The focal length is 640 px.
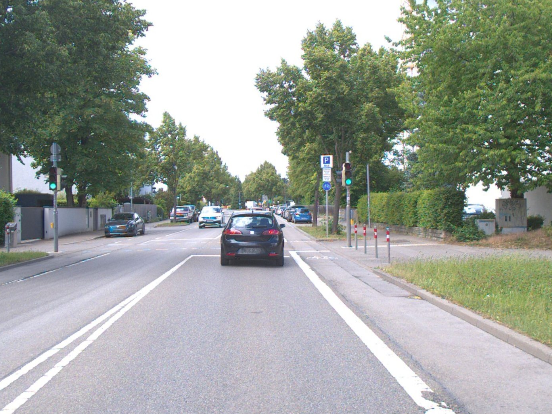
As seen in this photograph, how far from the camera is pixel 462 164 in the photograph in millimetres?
22945

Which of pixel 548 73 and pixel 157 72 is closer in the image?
pixel 548 73

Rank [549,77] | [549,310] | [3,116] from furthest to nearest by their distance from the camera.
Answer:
[549,77] → [3,116] → [549,310]

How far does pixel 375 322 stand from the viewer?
29.3 feet

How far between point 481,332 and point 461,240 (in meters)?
17.6

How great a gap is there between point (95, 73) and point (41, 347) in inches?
515

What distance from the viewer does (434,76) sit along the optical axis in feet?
83.4

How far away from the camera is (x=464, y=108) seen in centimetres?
2431

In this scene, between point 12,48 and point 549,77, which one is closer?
point 12,48

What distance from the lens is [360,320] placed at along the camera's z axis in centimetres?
898

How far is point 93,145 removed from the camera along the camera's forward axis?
1634 inches

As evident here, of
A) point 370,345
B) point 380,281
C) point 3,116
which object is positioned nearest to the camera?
point 370,345

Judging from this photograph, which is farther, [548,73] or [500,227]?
[500,227]

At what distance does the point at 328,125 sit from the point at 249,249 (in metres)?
19.1

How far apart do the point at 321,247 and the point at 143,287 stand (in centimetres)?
1405

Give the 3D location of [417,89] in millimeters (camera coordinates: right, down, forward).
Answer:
(5871, -4679, 26813)

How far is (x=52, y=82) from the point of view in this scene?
17.2 metres

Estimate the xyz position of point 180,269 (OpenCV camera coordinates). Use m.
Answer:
(-2.41, 1.51, 16.09)

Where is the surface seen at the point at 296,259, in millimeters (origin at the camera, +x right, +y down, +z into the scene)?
(642, 1540, 19921)

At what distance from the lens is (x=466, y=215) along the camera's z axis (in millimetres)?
25953

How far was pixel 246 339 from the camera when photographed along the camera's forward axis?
25.0 ft

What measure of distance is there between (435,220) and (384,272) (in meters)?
13.2

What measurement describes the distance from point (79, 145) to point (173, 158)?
51.7ft
